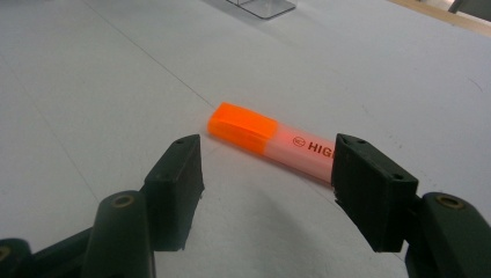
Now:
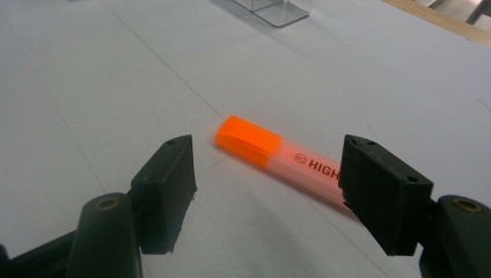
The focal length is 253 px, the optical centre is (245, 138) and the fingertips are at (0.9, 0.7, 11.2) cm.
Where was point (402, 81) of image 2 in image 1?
[393, 65]
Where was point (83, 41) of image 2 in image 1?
[64, 38]
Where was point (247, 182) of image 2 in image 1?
[244, 170]
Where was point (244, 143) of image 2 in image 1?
[239, 129]
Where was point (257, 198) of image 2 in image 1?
[256, 186]
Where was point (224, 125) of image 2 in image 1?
[216, 113]
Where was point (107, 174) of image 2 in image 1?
[93, 170]
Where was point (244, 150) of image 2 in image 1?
[239, 137]
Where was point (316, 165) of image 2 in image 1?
[316, 147]
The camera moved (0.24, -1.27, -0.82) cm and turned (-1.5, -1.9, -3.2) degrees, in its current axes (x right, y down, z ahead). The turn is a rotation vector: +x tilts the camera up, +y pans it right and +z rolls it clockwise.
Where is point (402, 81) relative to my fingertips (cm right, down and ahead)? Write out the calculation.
Same point in image 1: (393, 65)
Lens distortion: small
Corrected for the turn = (393, 65) rotated by (1.5, 1.9, 3.2) degrees = (410, 65)
Parallax in y = 65 − 81 = -16 px
Pixels from centre = 65 − 138 = -73 px
Depth = (focal length × move down − pixels from centre × move ahead) / parallax = (253 × (-1.27) − (-73) × (-0.82)) / (-16) = (-321.31 − 59.86) / (-16) = -381.17 / (-16) = 23.8 cm
Right of the camera ≈ 15.0 cm
Down from the camera ≈ -5.4 cm
From the fingertips = (right, down, depth) − fingertips = (15.0, -5.4, 23.8) − (0.9, 0.7, 11.2) = (14.1, -6.1, 12.6) cm
Between the fingers? no
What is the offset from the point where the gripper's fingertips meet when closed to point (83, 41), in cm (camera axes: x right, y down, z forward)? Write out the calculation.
Same point in image 1: (64, 38)
Lens distortion: small
Corrected for the turn = (64, 38) rotated by (1.5, 1.9, 3.2) degrees = (80, 23)
Parallax in y = 23 − 41 = -18 px
Pixels from centre = 23 − 138 = -115 px
Depth = (focal length × move down − pixels from centre × move ahead) / parallax = (253 × (-1.27) − (-115) × (-0.82)) / (-18) = (-321.31 − 94.3) / (-18) = -415.61 / (-18) = 23.1 cm
Right of the camera ≈ -14.9 cm
Down from the camera ≈ -9.0 cm
From the fingertips = (right, down, depth) − fingertips = (-14.9, -9.0, 23.1) − (0.9, 0.7, 11.2) = (-15.8, -9.7, 11.9) cm
Between the fingers? no
